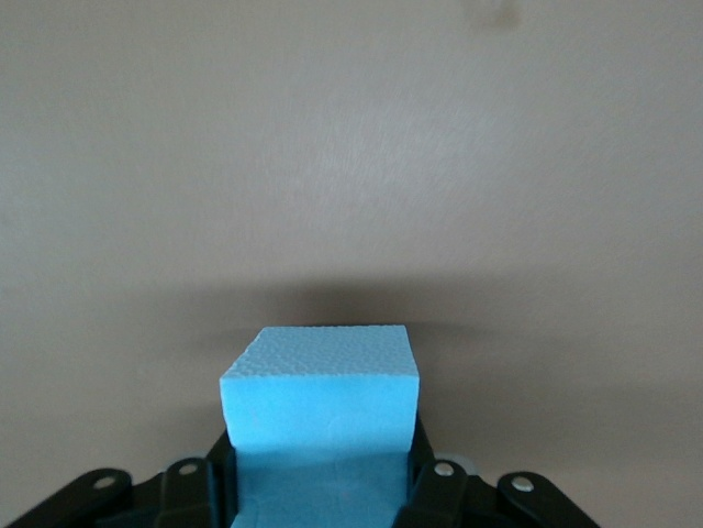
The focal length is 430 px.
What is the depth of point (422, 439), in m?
0.13
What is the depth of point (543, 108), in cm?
17.0
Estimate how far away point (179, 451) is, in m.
0.19
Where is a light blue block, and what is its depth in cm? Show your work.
Location: (321, 398)
Opposite edges: (227, 426), (413, 426)
Size in pixels = 413 − 227 = 186 px
True size ≈ 5.5 cm
Depth = focal length × true size / size in pixels = 430 × 5.5 / 186 = 12.7 cm
